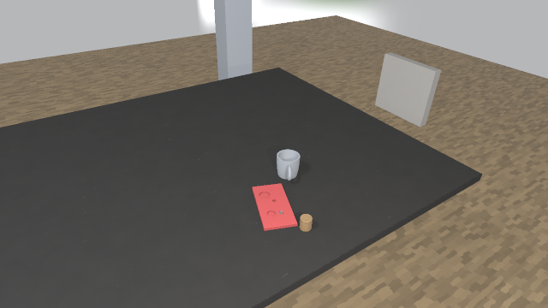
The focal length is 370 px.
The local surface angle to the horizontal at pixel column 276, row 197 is 2 deg.
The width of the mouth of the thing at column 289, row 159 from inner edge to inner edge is 6 cm.
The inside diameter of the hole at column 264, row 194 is 3 cm.
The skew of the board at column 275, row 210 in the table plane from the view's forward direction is 14 deg.
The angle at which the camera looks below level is 33 deg.
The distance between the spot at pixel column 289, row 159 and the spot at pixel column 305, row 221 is 28 cm.
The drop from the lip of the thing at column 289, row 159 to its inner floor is 6 cm.
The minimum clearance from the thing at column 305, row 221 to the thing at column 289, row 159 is 16 cm.
